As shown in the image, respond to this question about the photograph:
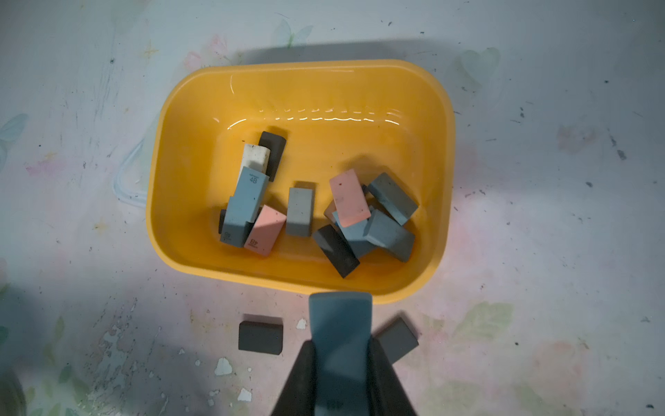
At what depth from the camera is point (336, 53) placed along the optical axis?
0.253 m

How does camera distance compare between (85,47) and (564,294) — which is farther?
(85,47)

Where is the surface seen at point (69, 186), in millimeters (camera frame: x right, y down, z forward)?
(-363, -37, 318)

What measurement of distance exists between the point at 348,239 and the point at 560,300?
7.24 inches

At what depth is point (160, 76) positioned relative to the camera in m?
0.300

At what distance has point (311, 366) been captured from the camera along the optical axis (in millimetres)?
78

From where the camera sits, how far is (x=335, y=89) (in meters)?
0.202

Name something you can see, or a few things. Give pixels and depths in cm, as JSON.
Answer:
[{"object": "storage box", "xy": [187, 118], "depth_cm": 22.3}, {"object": "blue-grey eraser", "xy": [340, 323], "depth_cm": 8.5}]

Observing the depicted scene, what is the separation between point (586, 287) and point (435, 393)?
0.497ft

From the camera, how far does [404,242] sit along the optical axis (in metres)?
0.203

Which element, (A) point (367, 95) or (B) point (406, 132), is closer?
(A) point (367, 95)

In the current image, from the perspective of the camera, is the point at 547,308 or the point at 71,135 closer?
the point at 547,308

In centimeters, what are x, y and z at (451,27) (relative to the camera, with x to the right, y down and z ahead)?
(11.5, -17.3, 23.1)

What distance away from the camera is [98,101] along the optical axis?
31.9cm

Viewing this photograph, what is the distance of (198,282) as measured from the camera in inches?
10.44

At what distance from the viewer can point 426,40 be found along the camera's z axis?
0.234m

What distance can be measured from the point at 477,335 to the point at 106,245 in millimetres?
431
